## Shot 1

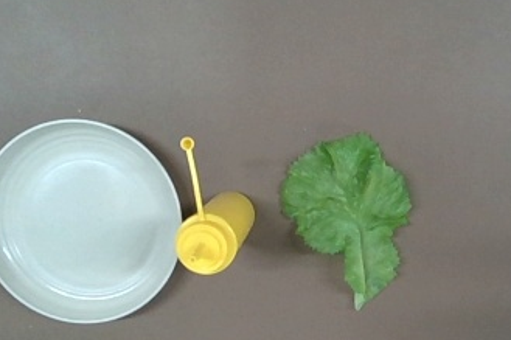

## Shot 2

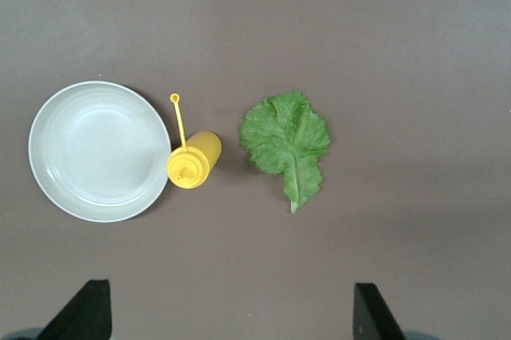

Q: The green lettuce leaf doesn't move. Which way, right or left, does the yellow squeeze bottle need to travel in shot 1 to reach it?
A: right
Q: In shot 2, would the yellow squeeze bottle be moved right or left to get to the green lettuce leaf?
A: right
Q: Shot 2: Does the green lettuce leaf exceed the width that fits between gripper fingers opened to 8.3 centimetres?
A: yep
